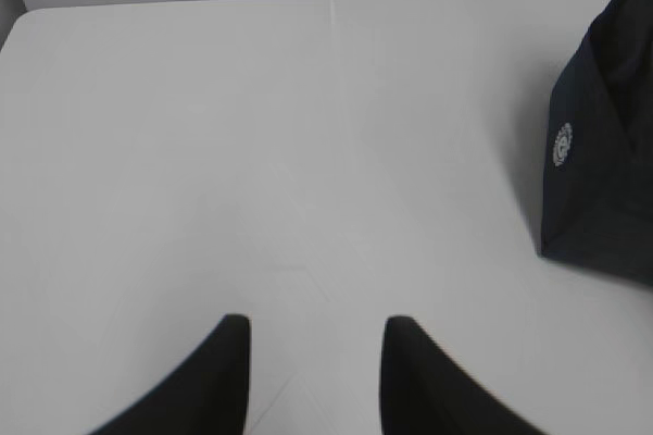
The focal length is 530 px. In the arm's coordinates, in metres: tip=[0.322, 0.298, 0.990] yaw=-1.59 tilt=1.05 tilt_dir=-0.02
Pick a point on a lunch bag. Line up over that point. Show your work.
Lunch bag: pixel (599, 172)
Going straight down, the gripper lands: below the image
Offset right in the image ~ 0.191 m
Offset up in the image ~ 0.192 m
Image right, in the arm's axes = (cos(yaw), sin(yaw)) = (cos(-1.59), sin(-1.59)) = (-0.019, -1.000)
Image up, in the arm's axes = (-sin(yaw), cos(yaw)) = (1.000, -0.019)
Move = offset right * image right + offset up * image up = 0.191 * (-0.019, -1.000) + 0.192 * (1.000, -0.019) = (0.188, -0.195) m
Target = tip + move = (0.322, 0.298) + (0.188, -0.195) = (0.510, 0.103) m
Distance to move = sqrt(0.188**2 + (-0.195)**2) = 0.271 m
Already lined up (within 0.02 m)? 0.271 >= 0.02, so no
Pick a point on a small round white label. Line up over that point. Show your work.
Small round white label: pixel (563, 145)
Going straight down, the gripper lands: below the image
Offset right in the image ~ 0.197 m
Offset up in the image ~ 0.250 m
Image right, in the arm's axes = (cos(yaw), sin(yaw)) = (cos(-1.59), sin(-1.59)) = (-0.019, -1.000)
Image up, in the arm's axes = (-sin(yaw), cos(yaw)) = (1.000, -0.019)
Move = offset right * image right + offset up * image up = 0.197 * (-0.019, -1.000) + 0.250 * (1.000, -0.019) = (0.246, -0.202) m
Target = tip + move = (0.322, 0.298) + (0.246, -0.202) = (0.568, 0.096) m
Distance to move = sqrt(0.246**2 + (-0.202)**2) = 0.318 m
Already lined up (within 0.02 m)? 0.318 >= 0.02, so no
